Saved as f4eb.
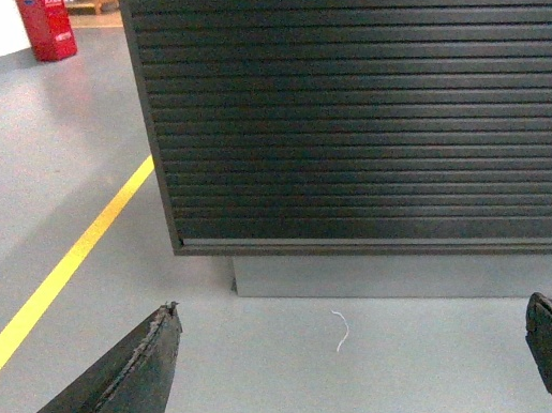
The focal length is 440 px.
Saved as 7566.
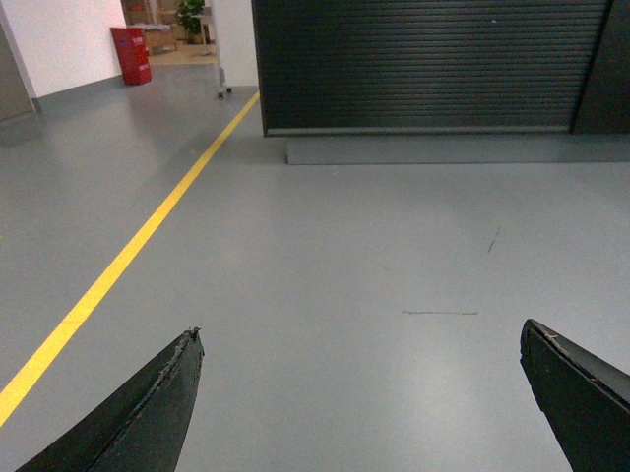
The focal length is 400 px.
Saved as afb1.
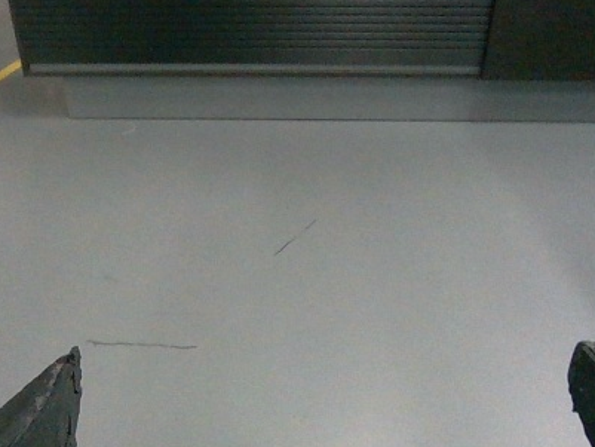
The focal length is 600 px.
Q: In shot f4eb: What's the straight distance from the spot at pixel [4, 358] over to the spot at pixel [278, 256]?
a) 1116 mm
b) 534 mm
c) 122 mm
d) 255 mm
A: b
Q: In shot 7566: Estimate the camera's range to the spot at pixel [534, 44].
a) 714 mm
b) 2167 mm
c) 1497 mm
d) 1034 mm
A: c
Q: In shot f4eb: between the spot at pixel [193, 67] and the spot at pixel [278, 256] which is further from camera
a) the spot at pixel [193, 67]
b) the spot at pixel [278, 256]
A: b
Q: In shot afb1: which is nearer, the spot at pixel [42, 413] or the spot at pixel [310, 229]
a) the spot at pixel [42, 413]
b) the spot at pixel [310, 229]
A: a
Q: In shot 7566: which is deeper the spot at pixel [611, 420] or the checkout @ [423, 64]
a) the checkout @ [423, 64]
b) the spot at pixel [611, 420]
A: a
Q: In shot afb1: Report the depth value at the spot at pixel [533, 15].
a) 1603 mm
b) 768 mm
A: a
